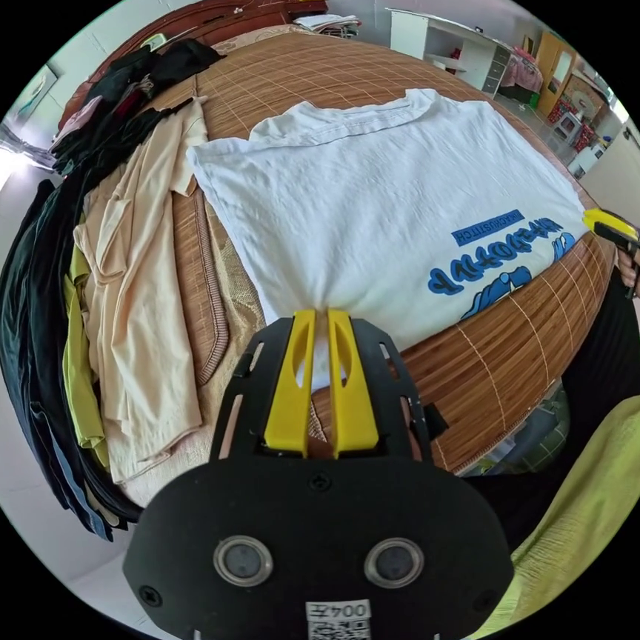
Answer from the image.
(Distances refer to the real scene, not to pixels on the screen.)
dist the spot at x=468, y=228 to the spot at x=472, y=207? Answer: 0.039 m.
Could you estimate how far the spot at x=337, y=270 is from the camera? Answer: 0.191 m.
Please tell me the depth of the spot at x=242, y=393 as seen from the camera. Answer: 0.075 m.
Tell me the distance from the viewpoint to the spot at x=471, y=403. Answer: 0.135 m.
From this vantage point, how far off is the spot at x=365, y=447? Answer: 0.060 m.
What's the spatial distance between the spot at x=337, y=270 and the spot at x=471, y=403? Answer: 0.166 m.
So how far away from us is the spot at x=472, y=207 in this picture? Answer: 0.194 m.
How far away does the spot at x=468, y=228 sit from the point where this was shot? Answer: 0.188 m.
